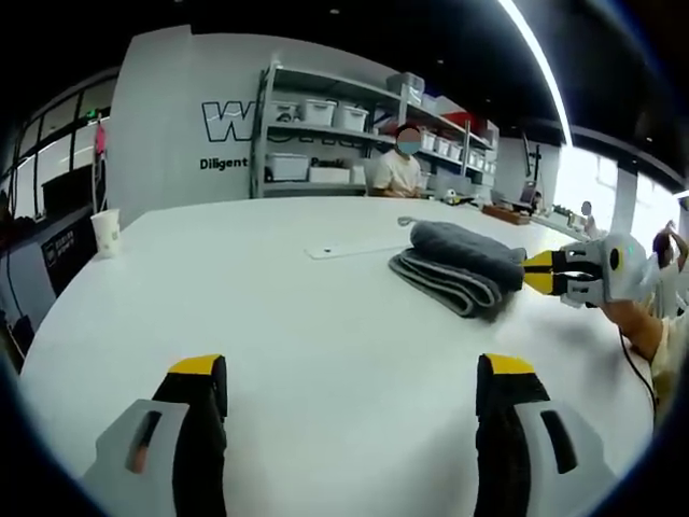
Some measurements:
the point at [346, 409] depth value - 12.5 centimeters
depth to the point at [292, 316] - 21.3 centimeters
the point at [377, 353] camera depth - 17.7 centimeters
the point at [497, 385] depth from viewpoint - 6.9 centimeters
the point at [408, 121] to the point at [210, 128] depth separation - 131.8 centimeters
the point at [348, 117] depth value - 194.1 centimeters
